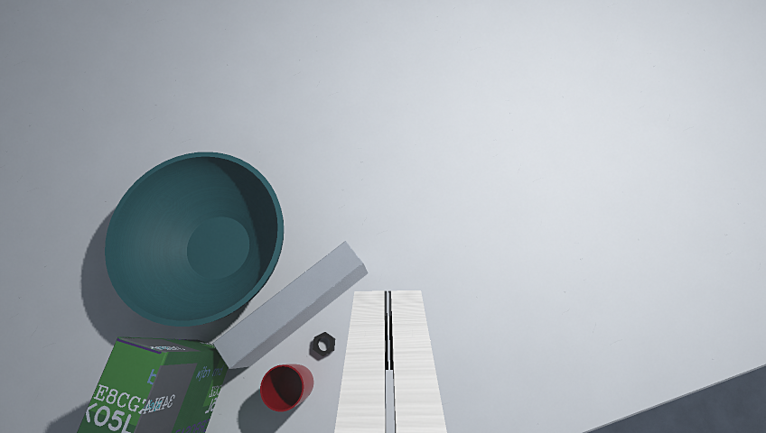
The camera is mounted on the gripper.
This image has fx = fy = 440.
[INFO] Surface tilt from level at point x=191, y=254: 1°
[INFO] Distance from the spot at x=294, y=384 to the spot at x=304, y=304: 9cm
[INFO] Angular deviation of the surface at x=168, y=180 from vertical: 28°
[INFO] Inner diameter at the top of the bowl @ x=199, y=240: 15cm
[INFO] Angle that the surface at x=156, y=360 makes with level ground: 1°
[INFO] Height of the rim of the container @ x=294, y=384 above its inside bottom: 5cm
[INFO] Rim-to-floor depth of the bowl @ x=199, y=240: 6cm
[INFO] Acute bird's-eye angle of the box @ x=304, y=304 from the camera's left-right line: 38°
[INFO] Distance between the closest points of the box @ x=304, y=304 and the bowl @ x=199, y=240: 1cm
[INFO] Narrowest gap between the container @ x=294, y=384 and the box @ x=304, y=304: 2cm
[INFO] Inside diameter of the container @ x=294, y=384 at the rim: 3cm
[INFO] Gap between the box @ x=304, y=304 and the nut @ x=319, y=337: 2cm
